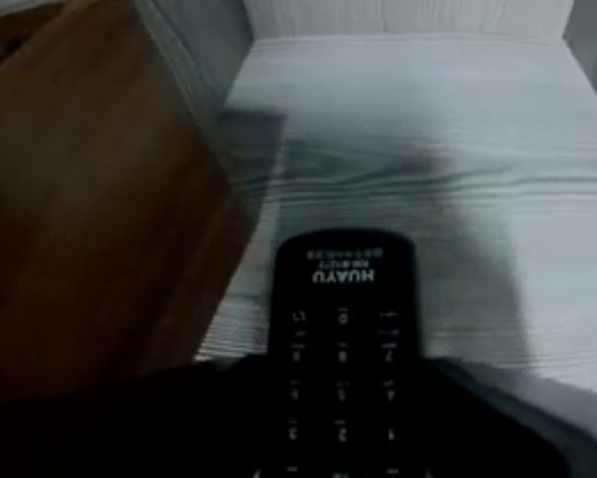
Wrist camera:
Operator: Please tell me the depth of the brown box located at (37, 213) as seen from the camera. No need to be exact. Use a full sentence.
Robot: Seen from the camera, the brown box located at (37, 213) lies at a depth of 7 cm.
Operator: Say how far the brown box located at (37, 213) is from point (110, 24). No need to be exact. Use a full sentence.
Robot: From the brown box located at (37, 213) to point (110, 24) it is 5 cm.
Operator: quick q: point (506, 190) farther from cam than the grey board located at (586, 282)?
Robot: yes
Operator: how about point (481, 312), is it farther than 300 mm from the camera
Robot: no
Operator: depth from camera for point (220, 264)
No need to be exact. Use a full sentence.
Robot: In this image, the depth of point (220, 264) is roughly 15 cm.
